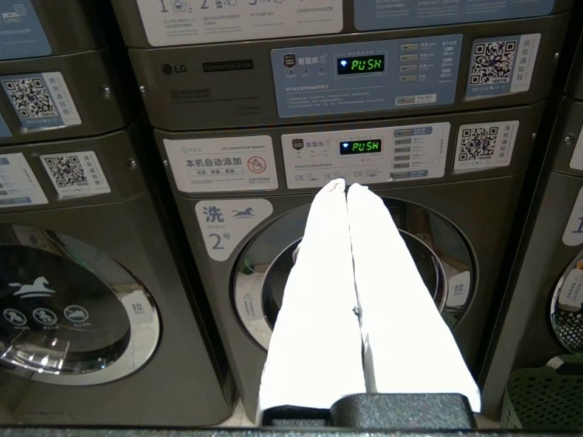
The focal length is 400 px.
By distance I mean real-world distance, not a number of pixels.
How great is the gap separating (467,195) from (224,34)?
0.506 metres

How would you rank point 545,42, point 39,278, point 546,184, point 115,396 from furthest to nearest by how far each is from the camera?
point 115,396 → point 39,278 → point 546,184 → point 545,42

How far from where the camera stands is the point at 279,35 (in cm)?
57.8

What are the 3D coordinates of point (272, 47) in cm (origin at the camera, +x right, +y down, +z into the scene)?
(-2.8, -25.1, 58.8)

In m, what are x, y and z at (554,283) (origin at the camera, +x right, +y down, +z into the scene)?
(0.569, 0.141, 0.833)

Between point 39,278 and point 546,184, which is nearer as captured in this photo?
point 546,184

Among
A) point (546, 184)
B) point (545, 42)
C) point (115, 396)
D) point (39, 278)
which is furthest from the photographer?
point (115, 396)

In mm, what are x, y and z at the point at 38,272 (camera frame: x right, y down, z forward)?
(-562, 120, 905)

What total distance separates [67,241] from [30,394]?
2.108 feet

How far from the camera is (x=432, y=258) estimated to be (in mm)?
834

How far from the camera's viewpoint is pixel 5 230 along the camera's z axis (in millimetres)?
828

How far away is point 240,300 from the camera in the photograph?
3.019 ft

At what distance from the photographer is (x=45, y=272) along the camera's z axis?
2.965 feet

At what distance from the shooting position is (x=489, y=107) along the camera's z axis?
2.094 feet

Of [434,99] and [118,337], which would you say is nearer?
[434,99]

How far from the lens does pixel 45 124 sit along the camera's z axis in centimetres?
68.7

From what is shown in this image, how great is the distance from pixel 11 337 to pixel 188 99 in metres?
0.837

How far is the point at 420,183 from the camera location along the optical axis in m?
0.719

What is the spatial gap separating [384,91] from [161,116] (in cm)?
36.4

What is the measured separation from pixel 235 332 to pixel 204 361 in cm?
18.7

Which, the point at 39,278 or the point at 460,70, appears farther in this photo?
the point at 39,278

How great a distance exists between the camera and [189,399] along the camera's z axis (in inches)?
46.22

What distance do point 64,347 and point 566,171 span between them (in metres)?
1.213
